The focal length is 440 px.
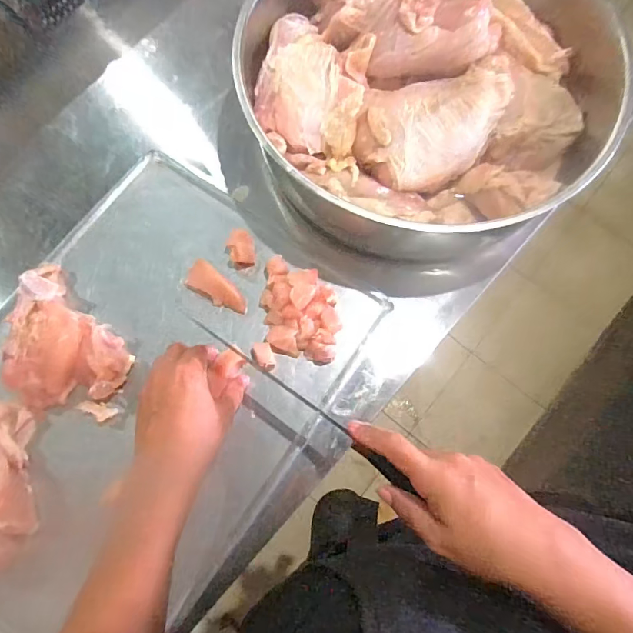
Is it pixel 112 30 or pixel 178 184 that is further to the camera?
pixel 112 30

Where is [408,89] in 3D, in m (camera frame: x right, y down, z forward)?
(0.092, -0.227, 0.455)

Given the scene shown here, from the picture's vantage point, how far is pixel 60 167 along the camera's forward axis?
509 mm

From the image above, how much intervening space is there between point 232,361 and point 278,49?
12.71 inches

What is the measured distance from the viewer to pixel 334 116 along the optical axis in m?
0.447

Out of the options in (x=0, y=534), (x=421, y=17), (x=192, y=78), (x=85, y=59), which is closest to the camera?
(x=0, y=534)

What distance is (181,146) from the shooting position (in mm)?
512

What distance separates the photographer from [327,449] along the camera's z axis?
1.346 feet

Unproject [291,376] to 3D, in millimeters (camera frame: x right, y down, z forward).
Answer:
(-25, 60, 429)

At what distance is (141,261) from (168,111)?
187 millimetres

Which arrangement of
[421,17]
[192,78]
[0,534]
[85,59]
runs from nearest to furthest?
[0,534] < [421,17] < [192,78] < [85,59]

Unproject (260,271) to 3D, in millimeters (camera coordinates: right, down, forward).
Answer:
(-59, -45, 464)

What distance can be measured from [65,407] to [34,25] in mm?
465

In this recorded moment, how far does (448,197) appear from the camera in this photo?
472mm

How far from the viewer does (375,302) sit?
0.452 meters

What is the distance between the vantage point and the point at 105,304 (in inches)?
17.96

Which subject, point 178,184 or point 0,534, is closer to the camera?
point 0,534

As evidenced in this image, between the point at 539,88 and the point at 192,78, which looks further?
the point at 192,78

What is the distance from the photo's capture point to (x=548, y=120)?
0.463 meters

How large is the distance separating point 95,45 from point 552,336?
131.3 centimetres

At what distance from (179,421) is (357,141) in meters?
0.316

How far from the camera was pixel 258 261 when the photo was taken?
466 millimetres

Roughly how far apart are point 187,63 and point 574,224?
45.31 inches
